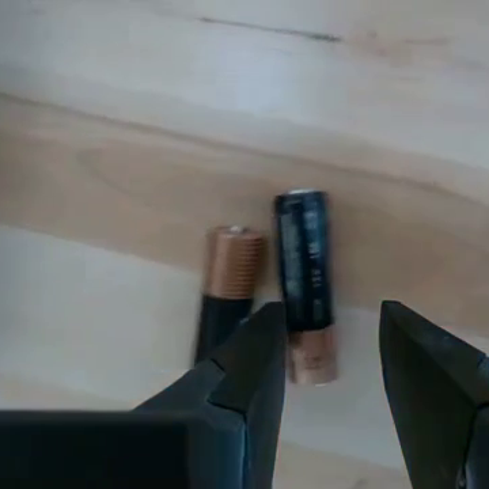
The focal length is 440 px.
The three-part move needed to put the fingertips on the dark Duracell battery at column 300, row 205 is 0.7 centimetres to the left, 2.8 centimetres up and 0.9 centimetres forward.
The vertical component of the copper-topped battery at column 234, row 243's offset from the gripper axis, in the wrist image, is 1.9 centimetres up.
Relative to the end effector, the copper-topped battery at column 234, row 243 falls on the left.
